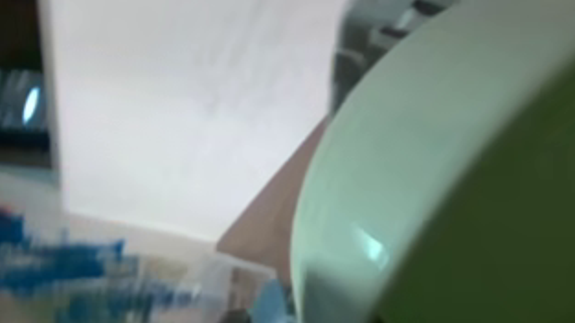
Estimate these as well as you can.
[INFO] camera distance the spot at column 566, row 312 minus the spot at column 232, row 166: -83.7 centimetres
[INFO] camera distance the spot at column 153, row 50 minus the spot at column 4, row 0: -72.4 centimetres
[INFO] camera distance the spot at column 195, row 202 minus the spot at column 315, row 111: 39.7 centimetres
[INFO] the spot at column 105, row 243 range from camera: 133.3 centimetres
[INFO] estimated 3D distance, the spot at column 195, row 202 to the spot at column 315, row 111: 47.4 centimetres
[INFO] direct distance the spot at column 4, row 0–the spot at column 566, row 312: 154.9 centimetres
